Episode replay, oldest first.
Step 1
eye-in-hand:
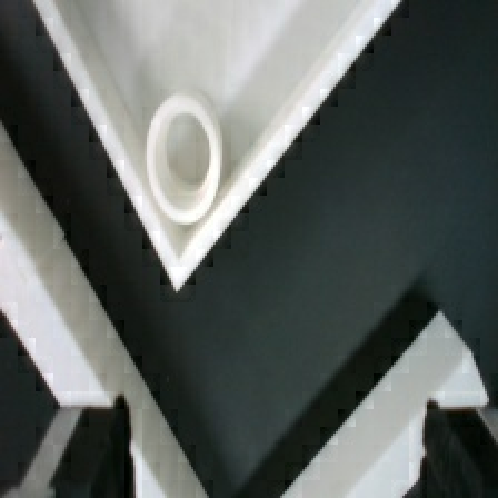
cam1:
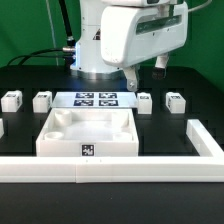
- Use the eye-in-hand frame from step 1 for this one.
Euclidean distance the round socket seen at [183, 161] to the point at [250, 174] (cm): 4.3
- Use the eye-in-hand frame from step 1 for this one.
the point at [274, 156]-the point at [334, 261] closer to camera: point at [274, 156]
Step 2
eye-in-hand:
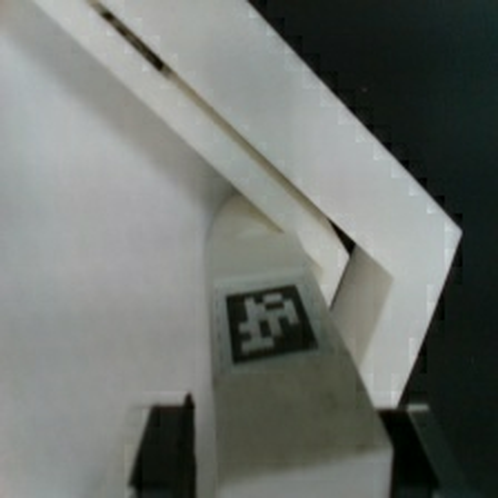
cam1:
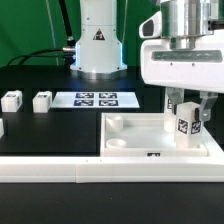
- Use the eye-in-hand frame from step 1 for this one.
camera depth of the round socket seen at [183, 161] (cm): 18.2
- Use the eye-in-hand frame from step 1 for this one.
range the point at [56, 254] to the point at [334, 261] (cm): 14.9
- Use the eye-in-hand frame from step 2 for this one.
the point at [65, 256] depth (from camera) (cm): 13.5
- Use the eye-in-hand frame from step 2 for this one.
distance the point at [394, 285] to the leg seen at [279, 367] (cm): 7.6
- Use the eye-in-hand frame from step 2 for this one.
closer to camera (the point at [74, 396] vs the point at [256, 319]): point at [256, 319]
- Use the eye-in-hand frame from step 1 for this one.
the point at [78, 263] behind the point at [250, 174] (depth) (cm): 3.6
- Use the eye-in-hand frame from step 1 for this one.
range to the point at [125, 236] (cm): 19.1
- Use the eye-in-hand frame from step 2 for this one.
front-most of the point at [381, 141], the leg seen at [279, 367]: leg seen at [279, 367]
